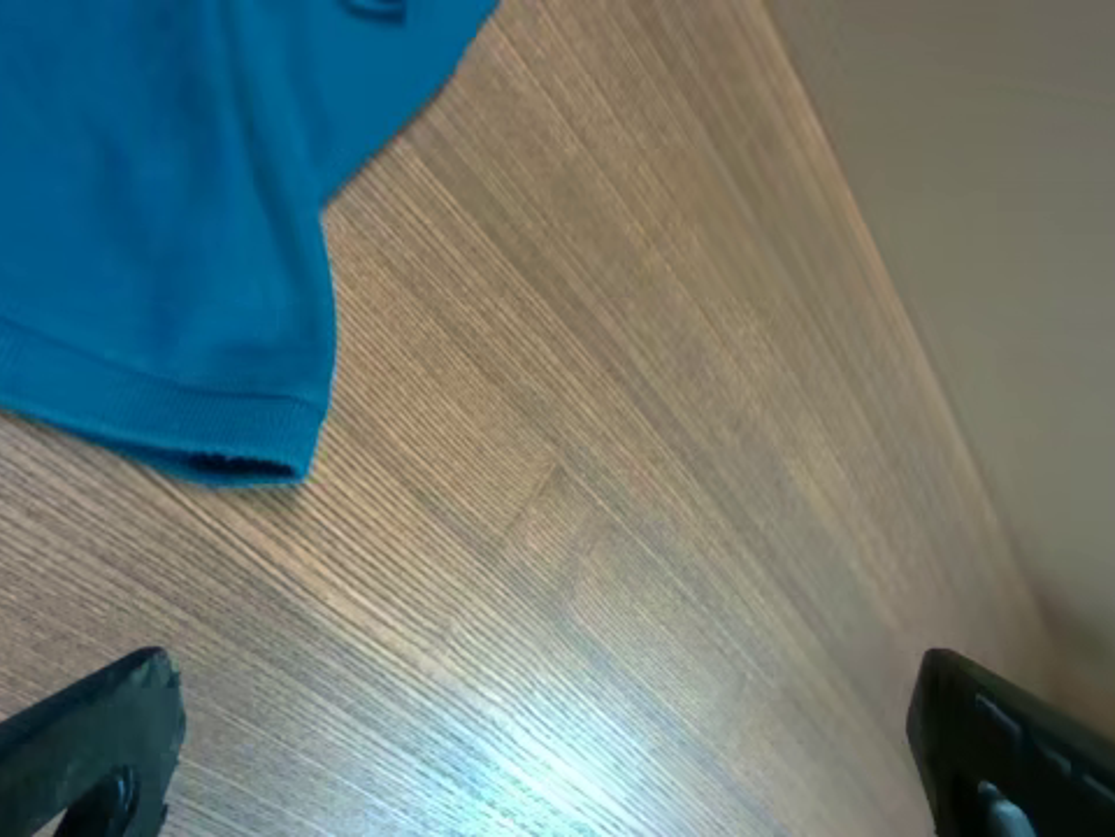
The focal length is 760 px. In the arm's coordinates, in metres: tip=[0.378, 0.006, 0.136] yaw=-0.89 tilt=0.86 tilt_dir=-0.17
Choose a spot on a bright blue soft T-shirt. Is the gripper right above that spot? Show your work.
Bright blue soft T-shirt: at (82, 154)
Where the gripper would land: (192, 564)
Error right in the picture: about -0.034 m
Error up in the picture: about 0.102 m
Picture right, in the arm's axes = (cos(yaw), sin(yaw)) = (cos(-0.89), sin(-0.89)) = (0.629, -0.777)
Picture up, in the arm's axes = (-sin(yaw), cos(yaw)) = (0.777, 0.629)
Move = error right * picture right + error up * picture up = -0.034 * (0.629, -0.777) + 0.102 * (0.777, 0.629) = (0.058, 0.091) m
New position = tip + move = (0.378, 0.006) + (0.058, 0.091) = (0.436, 0.097) m
Distance to move = sqrt(0.058^2 + 0.091^2) = 0.108 m
Lined up (within 0.02 m)? 0.108 >= 0.02, so no
